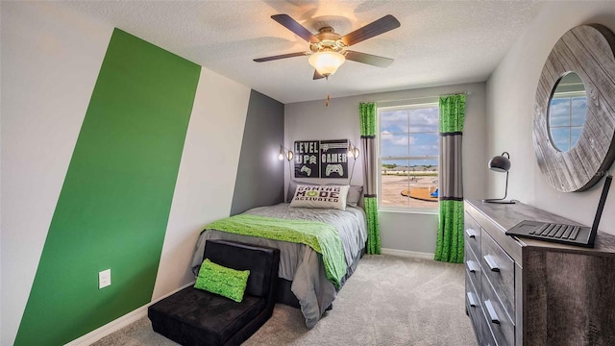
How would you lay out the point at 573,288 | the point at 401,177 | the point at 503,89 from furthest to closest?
1. the point at 401,177
2. the point at 503,89
3. the point at 573,288

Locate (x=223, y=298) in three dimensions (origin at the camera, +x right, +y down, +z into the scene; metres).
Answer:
(-0.69, 1.03, 2.17)

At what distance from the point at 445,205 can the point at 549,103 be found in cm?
214

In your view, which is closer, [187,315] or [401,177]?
[187,315]

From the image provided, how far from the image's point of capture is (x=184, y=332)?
6.19 feet

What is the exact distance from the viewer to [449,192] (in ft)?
11.4

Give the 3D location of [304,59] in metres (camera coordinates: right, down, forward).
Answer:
(-0.03, -1.15, 2.67)

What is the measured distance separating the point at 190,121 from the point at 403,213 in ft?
9.95

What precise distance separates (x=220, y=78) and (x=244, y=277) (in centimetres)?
227

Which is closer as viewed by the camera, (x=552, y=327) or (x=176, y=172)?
(x=552, y=327)

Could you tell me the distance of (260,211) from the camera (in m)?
3.46

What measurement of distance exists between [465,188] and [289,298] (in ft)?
8.73

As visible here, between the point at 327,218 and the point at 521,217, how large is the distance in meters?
1.83

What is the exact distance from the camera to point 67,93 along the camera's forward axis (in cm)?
186

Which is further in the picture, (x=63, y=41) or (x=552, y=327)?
(x=63, y=41)

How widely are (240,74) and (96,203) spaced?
196cm

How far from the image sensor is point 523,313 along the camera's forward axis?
3.25ft

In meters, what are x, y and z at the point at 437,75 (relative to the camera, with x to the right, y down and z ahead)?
(1.56, -1.17, 3.16)

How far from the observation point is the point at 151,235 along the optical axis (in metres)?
2.45

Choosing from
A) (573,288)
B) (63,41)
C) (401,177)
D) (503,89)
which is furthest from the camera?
(401,177)

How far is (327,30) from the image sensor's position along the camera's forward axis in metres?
1.99

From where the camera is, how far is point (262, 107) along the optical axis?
157 inches

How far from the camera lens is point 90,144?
1.99 meters
